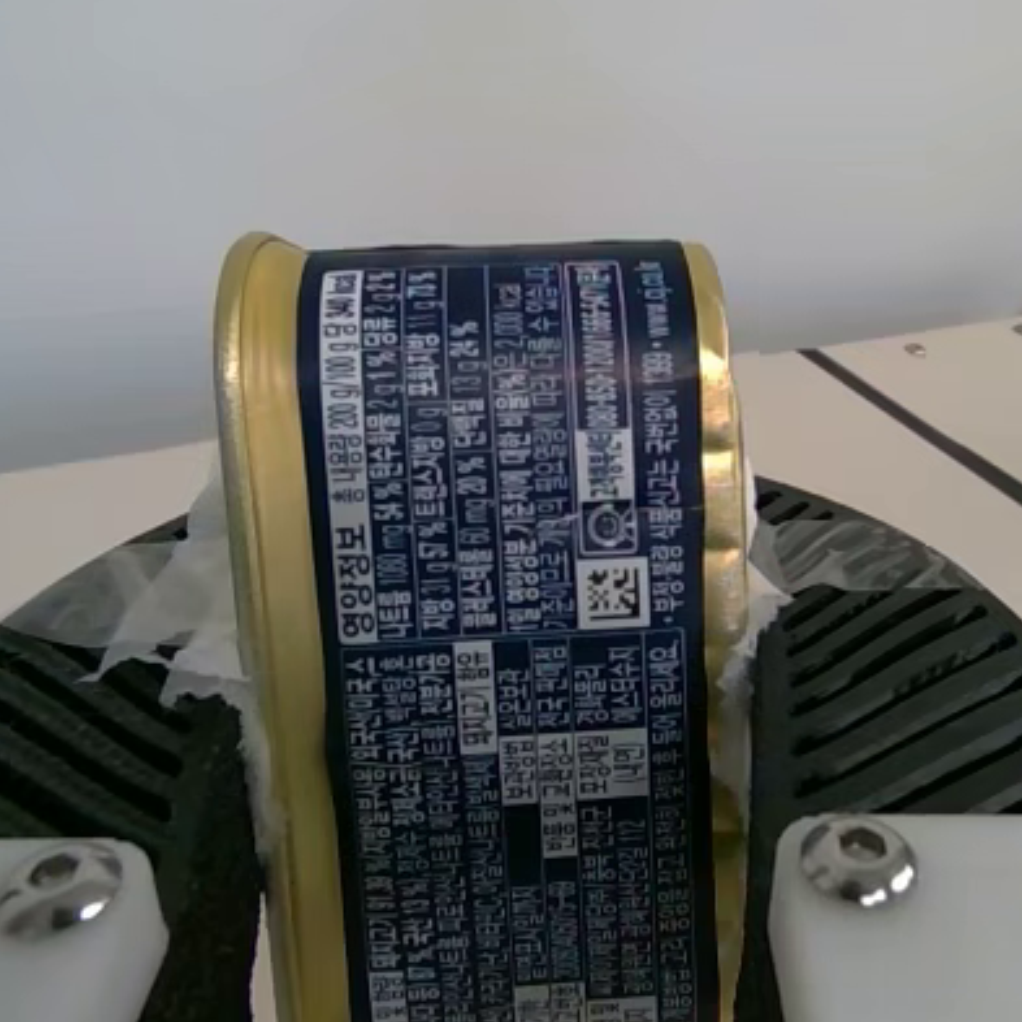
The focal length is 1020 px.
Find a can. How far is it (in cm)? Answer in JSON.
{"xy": [516, 661], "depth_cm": 9.6}
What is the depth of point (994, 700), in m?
0.089
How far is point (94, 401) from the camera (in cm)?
41.2
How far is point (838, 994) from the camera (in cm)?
6.0
